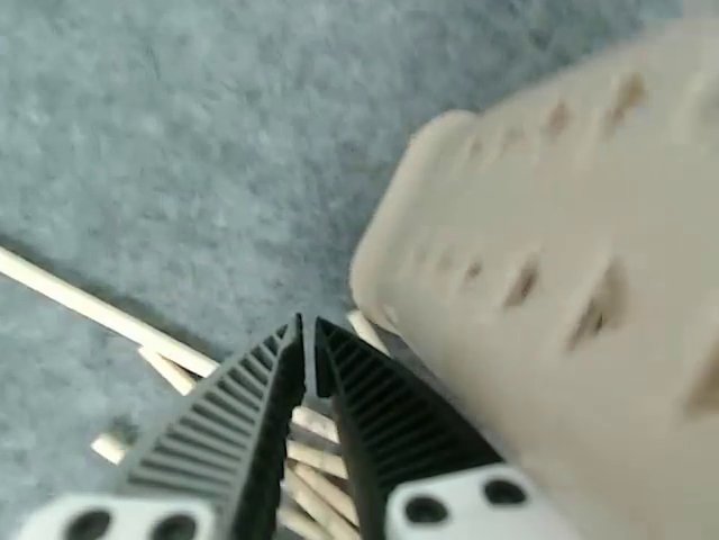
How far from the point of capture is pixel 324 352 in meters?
0.119

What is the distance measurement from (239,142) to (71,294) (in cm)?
6.8

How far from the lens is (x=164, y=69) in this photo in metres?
0.153

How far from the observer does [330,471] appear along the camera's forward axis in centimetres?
16.7

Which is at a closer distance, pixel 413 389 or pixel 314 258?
pixel 413 389

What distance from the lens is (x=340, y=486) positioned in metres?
0.168

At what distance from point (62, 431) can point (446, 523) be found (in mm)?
143

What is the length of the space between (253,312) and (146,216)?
4.5 centimetres

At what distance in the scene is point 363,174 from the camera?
16.6cm

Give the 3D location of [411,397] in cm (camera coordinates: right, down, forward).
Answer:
(1.2, 2.6, 10.0)

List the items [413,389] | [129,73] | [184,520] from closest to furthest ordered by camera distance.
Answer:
[184,520]
[413,389]
[129,73]

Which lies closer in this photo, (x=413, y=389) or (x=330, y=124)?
(x=413, y=389)

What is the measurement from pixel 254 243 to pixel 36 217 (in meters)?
0.066

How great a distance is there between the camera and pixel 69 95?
152 millimetres

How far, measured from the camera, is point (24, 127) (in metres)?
0.152

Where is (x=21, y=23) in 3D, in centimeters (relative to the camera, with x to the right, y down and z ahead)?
(-9.4, -6.9, 14.5)

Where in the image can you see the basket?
[562, 259]

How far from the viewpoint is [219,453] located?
0.086 metres
